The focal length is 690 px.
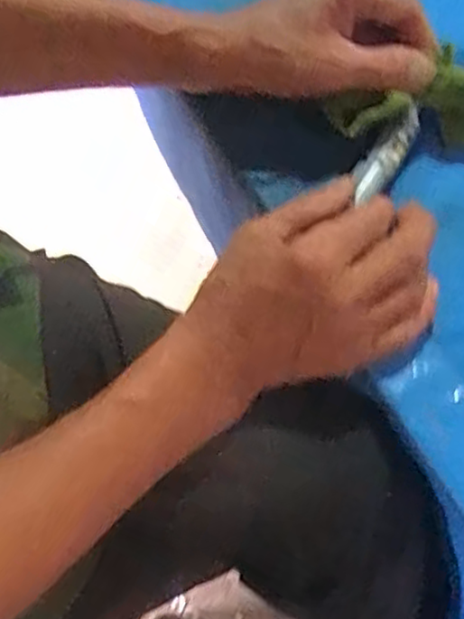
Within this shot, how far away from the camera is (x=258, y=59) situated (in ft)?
1.322

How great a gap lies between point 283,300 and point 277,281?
10 millimetres

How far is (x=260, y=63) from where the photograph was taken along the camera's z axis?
40.4cm

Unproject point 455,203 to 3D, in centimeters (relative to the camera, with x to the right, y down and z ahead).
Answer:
(13.7, -6.5, 42.6)

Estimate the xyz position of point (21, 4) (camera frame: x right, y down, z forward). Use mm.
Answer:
(-124, -179, 401)

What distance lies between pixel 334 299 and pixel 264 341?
0.044 metres

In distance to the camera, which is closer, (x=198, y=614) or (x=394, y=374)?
(x=394, y=374)

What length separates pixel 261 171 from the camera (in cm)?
43.1

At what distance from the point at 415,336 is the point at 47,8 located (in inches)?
11.25

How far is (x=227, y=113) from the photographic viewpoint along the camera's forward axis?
435mm

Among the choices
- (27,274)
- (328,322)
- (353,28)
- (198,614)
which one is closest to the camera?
(328,322)

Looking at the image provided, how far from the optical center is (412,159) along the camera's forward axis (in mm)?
429

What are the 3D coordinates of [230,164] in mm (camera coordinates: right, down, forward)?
(-1, -94, 450)

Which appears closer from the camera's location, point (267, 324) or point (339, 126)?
point (267, 324)

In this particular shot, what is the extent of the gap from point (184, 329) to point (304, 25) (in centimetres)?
18.9

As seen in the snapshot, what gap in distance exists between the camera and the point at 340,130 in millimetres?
417

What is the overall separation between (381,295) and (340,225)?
4.3 centimetres

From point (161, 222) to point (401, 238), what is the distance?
0.799 m

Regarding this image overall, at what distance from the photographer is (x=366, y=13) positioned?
400mm

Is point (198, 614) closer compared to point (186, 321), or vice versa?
point (186, 321)

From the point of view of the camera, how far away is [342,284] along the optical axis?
35.9 cm

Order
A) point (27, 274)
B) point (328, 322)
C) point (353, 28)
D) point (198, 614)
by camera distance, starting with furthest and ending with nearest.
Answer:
point (198, 614)
point (27, 274)
point (353, 28)
point (328, 322)

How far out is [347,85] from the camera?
1.341 feet
